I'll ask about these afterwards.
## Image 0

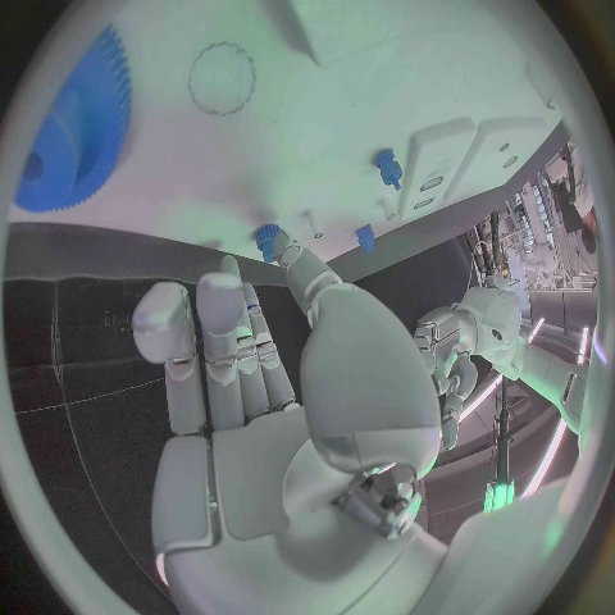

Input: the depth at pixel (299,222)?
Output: 151 mm
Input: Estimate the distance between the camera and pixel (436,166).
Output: 97 mm
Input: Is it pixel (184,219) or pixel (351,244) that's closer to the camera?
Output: pixel (184,219)
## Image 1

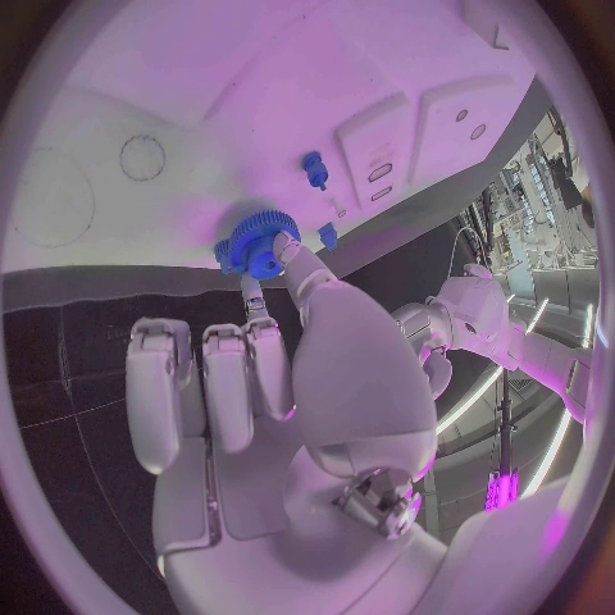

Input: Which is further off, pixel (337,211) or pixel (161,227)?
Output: pixel (337,211)
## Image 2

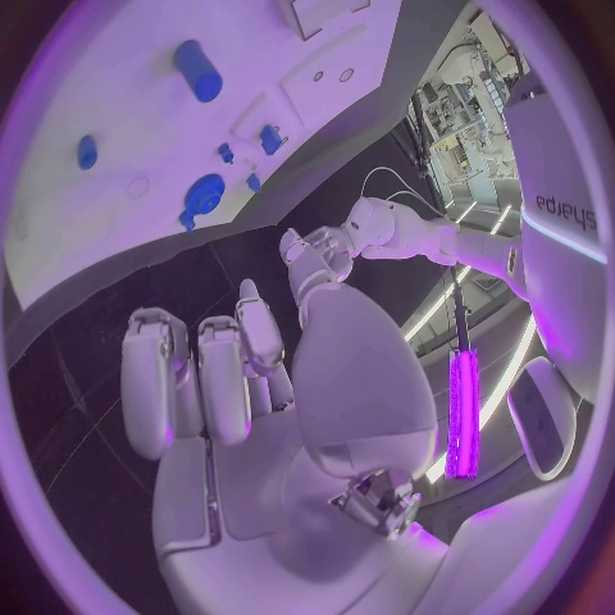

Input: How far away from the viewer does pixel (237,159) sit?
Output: 203 mm
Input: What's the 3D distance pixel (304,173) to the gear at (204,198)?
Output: 339 mm
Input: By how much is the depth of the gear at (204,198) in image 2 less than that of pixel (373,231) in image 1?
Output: 108 mm
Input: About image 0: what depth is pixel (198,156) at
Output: 60 mm
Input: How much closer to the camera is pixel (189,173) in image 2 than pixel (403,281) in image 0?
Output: 478 mm
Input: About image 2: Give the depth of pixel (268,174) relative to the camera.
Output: 312 mm
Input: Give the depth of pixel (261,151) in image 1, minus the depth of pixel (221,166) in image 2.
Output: -102 mm
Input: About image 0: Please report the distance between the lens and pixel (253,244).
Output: 158 mm
